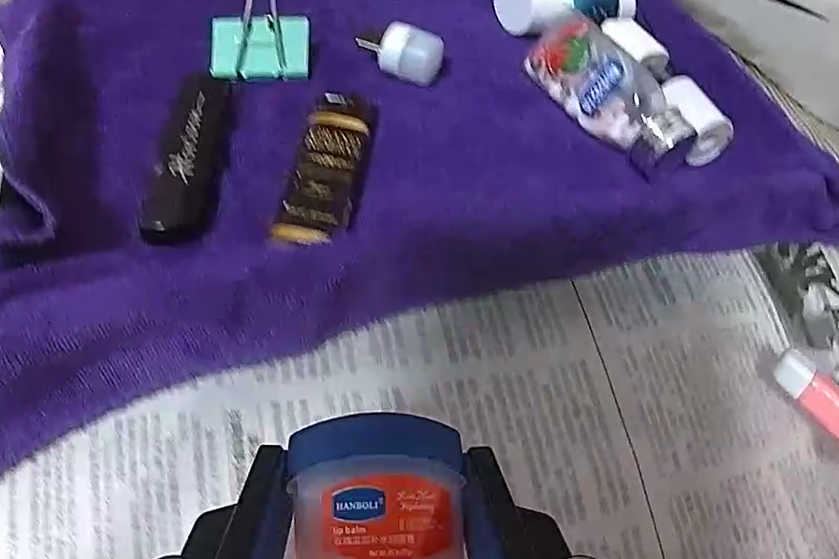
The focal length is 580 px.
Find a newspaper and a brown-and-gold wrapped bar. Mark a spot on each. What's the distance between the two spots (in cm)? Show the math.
Newspaper: pixel (477, 360), depth ≈ 17.9 cm
Brown-and-gold wrapped bar: pixel (324, 167), depth ≈ 19.3 cm
Difference in the image plane ≈ 8.2 cm
Depth difference = 19.3 − 17.9 = 1.4 cm
Distance = √(difference in the image plane² + depth difference²) = √(8.2² + 1.4²) = 8.3 cm
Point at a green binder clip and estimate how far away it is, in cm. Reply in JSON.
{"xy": [258, 45], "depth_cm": 22.1}
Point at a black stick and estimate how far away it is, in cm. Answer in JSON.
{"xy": [187, 159], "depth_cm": 18.8}
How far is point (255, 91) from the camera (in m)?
0.222
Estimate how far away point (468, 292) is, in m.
0.177
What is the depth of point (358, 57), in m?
0.240
